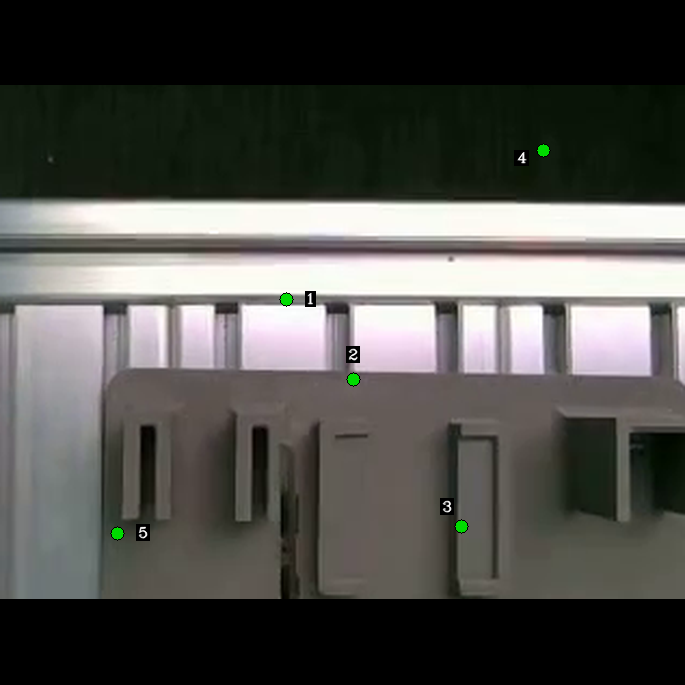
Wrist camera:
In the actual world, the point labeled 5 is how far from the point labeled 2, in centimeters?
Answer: 9.7 centimeters
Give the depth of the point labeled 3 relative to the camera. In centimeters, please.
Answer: 29.3 centimeters
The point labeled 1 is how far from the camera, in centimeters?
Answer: 30.8 centimeters
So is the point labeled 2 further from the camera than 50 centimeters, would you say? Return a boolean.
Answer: false
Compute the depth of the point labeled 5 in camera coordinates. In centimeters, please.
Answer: 28.6 centimeters
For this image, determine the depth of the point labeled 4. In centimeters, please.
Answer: 118.6 centimeters
